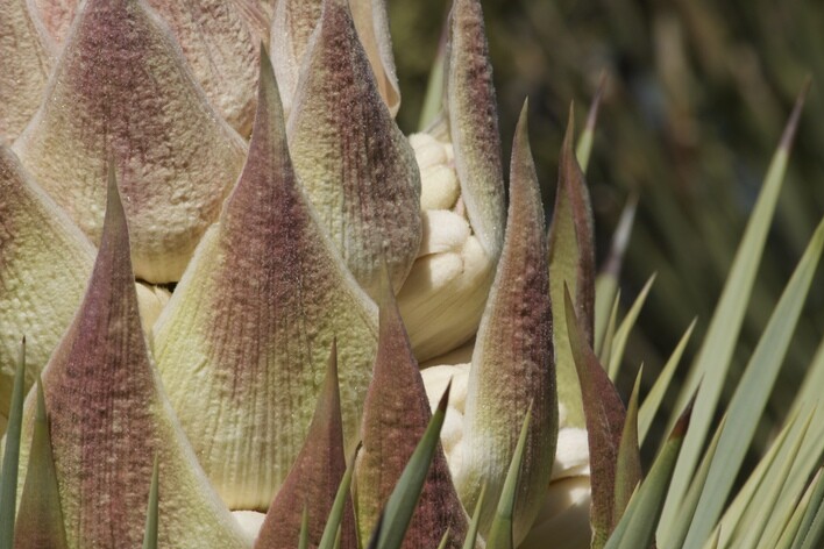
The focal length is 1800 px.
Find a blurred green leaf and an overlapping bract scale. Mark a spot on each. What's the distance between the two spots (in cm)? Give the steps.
Blurred green leaf: pixel (727, 328), depth ≈ 40.3 cm
Overlapping bract scale: pixel (262, 325), depth ≈ 28.8 cm
Offset across the image ≈ 9.2 cm
Depth offset = 40.3 - 28.8 = 11.5 cm
Distance = sqrt(offset across the image^2 + depth offset^2) = sqrt(9.2^2 + 11.5^2) = 14.7 cm
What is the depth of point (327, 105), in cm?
30.2
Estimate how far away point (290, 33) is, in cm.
32.3
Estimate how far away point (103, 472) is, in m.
0.281
